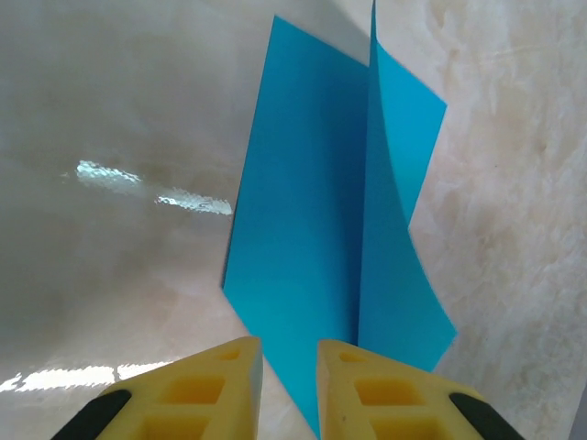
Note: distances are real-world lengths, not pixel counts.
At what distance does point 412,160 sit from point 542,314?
264mm

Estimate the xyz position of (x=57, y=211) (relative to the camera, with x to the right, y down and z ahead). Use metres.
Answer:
(-0.058, -0.003, 0.089)

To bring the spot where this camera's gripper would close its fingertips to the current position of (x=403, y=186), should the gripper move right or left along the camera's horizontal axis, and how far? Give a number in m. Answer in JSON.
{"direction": "right", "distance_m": 0.053}

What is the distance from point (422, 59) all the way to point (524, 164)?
0.442 ft

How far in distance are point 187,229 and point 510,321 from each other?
282 mm

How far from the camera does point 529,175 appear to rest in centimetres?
25.0

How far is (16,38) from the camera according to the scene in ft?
0.26

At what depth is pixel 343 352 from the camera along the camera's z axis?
0.08m

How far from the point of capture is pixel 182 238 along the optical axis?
0.362 ft

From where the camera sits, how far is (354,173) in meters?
0.15

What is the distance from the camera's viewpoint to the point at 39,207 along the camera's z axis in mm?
87

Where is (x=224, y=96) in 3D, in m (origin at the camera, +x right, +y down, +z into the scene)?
(-0.019, -0.038, 0.109)

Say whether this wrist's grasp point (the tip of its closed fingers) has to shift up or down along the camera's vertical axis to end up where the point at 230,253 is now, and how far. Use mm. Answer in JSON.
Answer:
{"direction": "up", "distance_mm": 24}

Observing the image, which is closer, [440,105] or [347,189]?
[347,189]

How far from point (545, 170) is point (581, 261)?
17.2 cm

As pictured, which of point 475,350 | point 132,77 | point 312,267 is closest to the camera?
point 132,77

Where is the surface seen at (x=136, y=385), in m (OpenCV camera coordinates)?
(-0.028, 0.030, 0.065)

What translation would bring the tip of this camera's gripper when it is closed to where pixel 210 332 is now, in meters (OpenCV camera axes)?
(-0.027, 0.003, 0.029)

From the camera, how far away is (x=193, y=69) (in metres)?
0.10

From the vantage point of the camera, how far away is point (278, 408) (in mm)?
150

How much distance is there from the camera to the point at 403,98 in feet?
0.51

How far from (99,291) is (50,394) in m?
0.03

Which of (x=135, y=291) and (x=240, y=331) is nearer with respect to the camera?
(x=135, y=291)

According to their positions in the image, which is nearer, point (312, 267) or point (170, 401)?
point (170, 401)

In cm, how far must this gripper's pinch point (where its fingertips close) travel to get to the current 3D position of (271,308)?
4.3

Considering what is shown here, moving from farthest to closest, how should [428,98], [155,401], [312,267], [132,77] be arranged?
[428,98] → [312,267] → [132,77] → [155,401]
